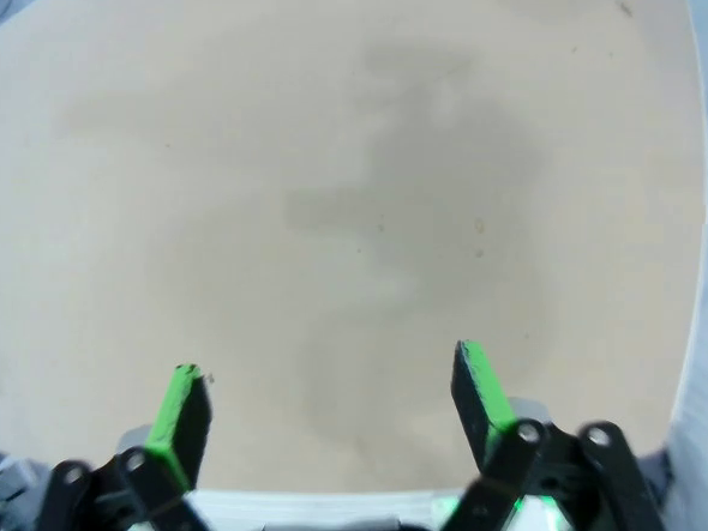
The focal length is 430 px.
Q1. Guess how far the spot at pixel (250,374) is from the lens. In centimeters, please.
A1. 45.0 centimeters

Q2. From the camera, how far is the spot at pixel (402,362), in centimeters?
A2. 39.1 centimeters

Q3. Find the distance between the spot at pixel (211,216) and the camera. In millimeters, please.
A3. 401 millimeters

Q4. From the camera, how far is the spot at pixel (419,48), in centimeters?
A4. 30.2 centimeters

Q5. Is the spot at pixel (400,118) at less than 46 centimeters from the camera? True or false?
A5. true

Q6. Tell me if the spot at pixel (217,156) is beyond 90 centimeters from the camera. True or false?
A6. false

